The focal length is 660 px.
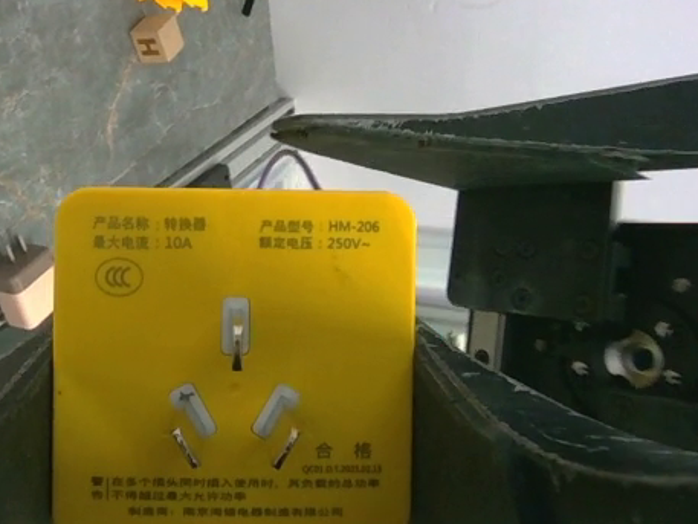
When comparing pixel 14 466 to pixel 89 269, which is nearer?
pixel 14 466

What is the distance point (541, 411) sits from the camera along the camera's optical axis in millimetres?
91

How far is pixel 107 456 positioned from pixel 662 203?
0.768 m

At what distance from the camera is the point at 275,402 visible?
108mm

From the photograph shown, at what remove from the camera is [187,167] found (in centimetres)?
64.4

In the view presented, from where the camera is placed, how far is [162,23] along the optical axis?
20.49 inches

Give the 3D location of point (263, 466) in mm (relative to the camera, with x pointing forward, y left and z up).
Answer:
(108, 14, -33)

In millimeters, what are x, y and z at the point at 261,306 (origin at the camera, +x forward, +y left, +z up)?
(109, 15, -7)

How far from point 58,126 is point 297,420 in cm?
42.1

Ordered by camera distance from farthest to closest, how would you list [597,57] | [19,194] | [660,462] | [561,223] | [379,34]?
[379,34] > [597,57] > [19,194] > [561,223] > [660,462]

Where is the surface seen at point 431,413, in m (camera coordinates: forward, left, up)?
(0.103, -0.012, -0.022)

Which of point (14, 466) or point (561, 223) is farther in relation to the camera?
point (561, 223)

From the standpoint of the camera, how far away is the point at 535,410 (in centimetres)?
9.1

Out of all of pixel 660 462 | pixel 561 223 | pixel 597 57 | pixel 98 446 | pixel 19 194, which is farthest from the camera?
pixel 597 57

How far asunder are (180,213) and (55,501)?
0.163ft

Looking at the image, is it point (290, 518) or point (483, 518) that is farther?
point (290, 518)

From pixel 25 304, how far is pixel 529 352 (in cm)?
33.5

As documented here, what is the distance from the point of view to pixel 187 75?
615 mm

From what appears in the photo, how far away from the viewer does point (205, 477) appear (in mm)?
106

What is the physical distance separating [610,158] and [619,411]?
0.217 feet

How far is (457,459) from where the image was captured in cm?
9.1

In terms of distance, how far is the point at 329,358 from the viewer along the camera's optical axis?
0.111m

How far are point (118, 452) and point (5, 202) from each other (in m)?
0.375
